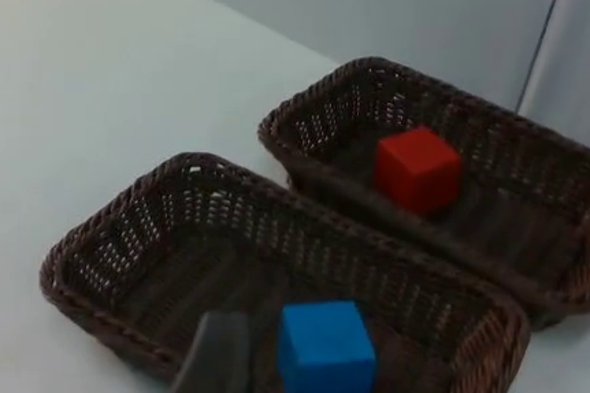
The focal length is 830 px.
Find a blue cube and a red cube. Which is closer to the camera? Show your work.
Blue cube: pixel (325, 347), depth ≈ 51.7 cm
Red cube: pixel (416, 163), depth ≈ 66.7 cm
Compare the depths: 51.7 < 66.7
Answer: blue cube
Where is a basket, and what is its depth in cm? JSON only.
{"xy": [204, 237], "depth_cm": 66.2}
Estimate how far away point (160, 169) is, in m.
0.65
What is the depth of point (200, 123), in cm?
81.3
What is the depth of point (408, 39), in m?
0.84
